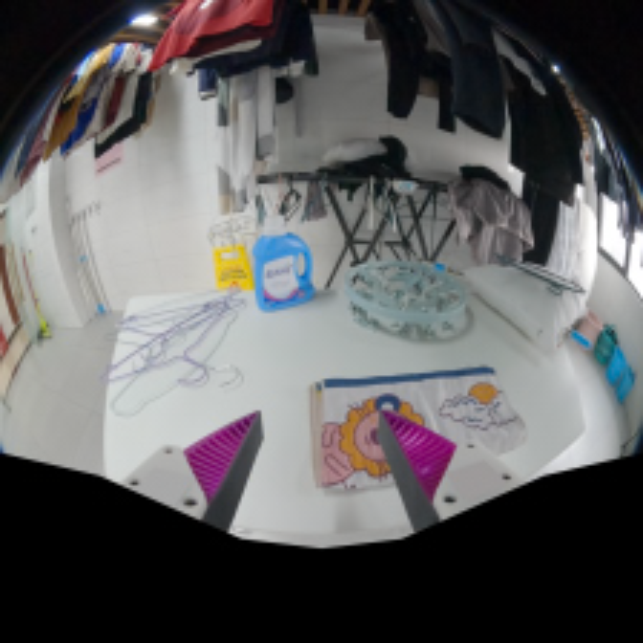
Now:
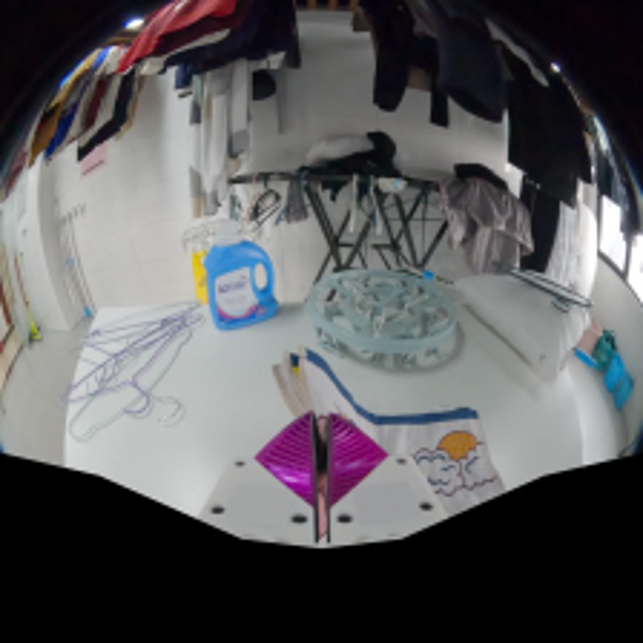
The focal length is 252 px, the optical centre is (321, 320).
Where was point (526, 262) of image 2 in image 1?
[527, 257]
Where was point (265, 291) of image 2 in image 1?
[304, 277]
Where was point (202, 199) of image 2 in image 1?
[230, 197]
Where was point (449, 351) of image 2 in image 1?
[461, 327]
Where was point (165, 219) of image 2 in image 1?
[184, 217]
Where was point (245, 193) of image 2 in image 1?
[269, 193]
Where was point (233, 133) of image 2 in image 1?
[260, 136]
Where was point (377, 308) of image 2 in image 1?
[400, 291]
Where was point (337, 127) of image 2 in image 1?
[350, 131]
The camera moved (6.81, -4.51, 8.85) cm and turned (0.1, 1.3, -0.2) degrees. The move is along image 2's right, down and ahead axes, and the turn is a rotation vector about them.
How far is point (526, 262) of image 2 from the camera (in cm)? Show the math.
In image 1: (527, 257)
Lens distortion: too large to triangulate
Estimated depth ≈ 107.1 cm
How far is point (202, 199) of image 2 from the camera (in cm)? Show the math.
In image 1: (230, 197)
Lens distortion: too large to triangulate
Estimated depth ≈ 82.7 cm
